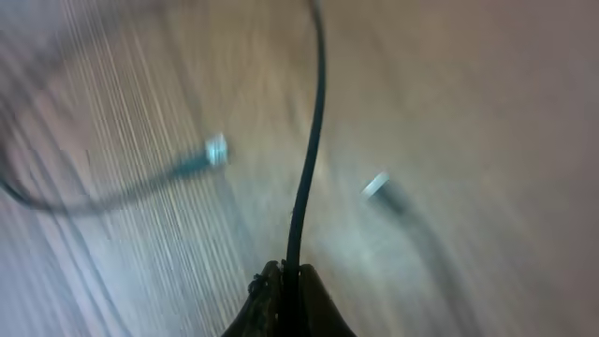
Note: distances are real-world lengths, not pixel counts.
Distance (pixel [486, 167], pixel [538, 262]): 3 in.
sensor-to-pixel [420, 204] distance: 8 in.
distance pixel [455, 261] to pixel [420, 204]: 2 in.
distance camera to pixel [211, 102]: 9 in.
pixel [455, 261] distance to camera: 8 in.
camera range to pixel [538, 262]: 8 in.
viewer distance to pixel [247, 266]: 8 in.
